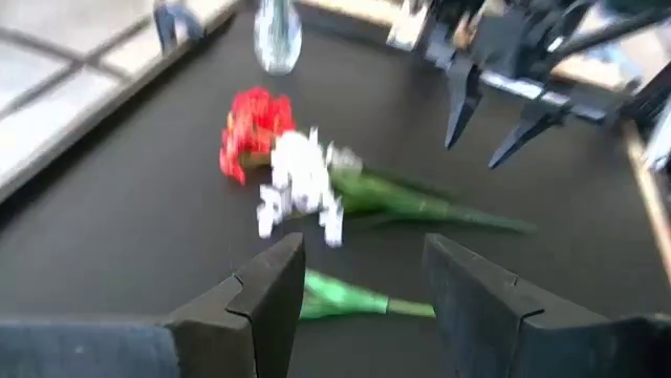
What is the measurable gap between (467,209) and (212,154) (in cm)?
32.1

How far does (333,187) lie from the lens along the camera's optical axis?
0.38 m

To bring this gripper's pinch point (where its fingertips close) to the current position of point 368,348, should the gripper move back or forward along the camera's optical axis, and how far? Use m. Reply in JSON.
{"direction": "forward", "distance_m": 0.193}

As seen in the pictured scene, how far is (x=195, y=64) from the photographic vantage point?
0.53 metres

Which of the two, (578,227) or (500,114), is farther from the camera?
(500,114)

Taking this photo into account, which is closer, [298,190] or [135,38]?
[298,190]

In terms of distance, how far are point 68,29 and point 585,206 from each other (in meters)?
2.67

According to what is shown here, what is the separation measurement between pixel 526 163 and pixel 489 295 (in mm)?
482

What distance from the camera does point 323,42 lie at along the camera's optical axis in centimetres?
60.9

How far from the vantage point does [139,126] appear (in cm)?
43.4

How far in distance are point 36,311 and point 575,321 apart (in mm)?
384

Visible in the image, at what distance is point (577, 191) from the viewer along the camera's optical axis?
18.21 inches

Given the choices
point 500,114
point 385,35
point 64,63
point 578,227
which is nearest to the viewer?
point 578,227

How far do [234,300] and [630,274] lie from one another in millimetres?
491

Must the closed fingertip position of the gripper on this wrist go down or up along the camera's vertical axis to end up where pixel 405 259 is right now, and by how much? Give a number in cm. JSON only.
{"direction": "down", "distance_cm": 5.3}

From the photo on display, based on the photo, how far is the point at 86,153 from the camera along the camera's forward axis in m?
0.40

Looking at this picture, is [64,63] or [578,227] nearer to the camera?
[578,227]

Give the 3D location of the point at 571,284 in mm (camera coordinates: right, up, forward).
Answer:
(259, -101, 372)

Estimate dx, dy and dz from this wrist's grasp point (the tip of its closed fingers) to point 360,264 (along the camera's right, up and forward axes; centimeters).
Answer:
(1.3, -5.5, 24.3)

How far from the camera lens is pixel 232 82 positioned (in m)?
0.51

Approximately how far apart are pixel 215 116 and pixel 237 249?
210 millimetres

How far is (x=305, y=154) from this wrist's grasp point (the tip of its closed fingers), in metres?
0.27

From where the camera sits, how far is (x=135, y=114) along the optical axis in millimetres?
445

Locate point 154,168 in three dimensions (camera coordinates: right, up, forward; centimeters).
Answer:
(-21.4, 2.8, 39.5)

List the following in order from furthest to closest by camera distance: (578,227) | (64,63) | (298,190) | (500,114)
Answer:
(64,63) > (500,114) > (578,227) > (298,190)

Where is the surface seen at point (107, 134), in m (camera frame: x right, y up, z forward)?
(-0.286, 0.071, 0.418)

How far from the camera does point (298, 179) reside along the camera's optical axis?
365mm
